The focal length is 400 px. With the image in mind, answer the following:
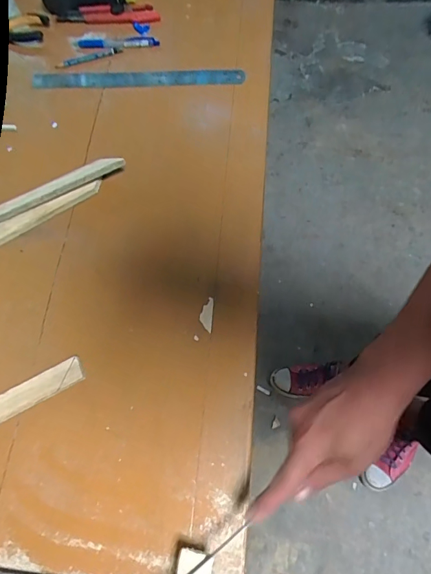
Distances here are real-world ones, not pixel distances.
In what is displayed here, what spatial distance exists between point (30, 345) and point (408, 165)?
55.83 inches

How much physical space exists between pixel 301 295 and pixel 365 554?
725 millimetres

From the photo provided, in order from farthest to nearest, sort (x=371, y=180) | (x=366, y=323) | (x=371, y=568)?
(x=371, y=180) > (x=366, y=323) > (x=371, y=568)

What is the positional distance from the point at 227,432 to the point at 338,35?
5.858 ft

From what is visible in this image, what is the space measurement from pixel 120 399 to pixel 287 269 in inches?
38.41

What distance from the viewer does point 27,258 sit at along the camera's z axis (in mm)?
505

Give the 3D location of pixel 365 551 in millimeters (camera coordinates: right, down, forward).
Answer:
(389, 683, 1042)

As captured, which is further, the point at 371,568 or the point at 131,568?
the point at 371,568

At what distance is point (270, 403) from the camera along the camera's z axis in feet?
3.876

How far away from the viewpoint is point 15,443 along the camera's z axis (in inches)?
16.66

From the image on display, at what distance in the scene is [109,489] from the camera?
40.4cm

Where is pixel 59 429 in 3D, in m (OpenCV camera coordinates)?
(-0.164, 0.151, 0.425)

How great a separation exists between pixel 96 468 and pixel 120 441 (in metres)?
0.034

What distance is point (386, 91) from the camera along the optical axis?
1.559 m

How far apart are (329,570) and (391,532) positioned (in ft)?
0.617

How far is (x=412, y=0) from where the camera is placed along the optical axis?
1621 mm

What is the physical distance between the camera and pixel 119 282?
49.3 cm

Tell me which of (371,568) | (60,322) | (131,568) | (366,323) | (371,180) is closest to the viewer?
(131,568)

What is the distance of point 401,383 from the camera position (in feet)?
1.108

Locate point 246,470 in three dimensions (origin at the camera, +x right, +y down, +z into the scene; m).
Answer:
(0.032, 0.185, 0.406)

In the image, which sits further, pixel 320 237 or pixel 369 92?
pixel 369 92

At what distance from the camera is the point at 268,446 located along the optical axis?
1.148 meters

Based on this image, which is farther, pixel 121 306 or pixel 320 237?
pixel 320 237
